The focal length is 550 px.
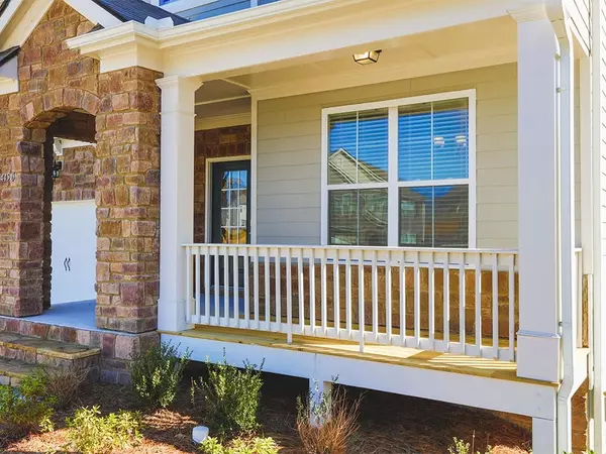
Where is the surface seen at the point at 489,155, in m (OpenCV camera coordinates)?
(1.68, -0.64, 4.98)

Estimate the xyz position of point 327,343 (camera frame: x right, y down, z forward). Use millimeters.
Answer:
(206, 972, 4590)

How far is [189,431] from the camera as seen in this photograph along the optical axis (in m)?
4.14

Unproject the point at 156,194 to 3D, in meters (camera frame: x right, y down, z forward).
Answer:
(-1.40, -0.31, 5.25)

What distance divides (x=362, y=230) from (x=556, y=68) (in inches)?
102

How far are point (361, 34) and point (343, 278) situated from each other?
241 centimetres

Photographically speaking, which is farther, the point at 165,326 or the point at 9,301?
the point at 9,301

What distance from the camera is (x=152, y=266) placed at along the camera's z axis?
5.20 metres

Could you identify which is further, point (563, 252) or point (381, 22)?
point (381, 22)

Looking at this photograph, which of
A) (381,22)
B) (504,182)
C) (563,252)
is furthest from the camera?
(504,182)

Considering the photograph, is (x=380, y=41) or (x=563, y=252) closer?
(x=563, y=252)

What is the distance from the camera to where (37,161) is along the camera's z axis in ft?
20.2

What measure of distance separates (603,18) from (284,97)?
320 cm

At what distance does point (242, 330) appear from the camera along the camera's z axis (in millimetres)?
5152

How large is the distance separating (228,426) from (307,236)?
8.17 feet

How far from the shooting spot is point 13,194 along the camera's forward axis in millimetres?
6098

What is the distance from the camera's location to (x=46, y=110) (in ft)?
19.0

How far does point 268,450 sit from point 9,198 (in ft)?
14.4

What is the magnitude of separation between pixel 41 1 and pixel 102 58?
1.23 metres

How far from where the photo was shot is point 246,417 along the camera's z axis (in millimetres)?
4004

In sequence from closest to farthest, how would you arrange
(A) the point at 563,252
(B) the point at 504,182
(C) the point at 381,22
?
(A) the point at 563,252
(C) the point at 381,22
(B) the point at 504,182

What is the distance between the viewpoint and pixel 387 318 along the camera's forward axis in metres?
4.16

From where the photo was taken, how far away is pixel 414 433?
4316 mm
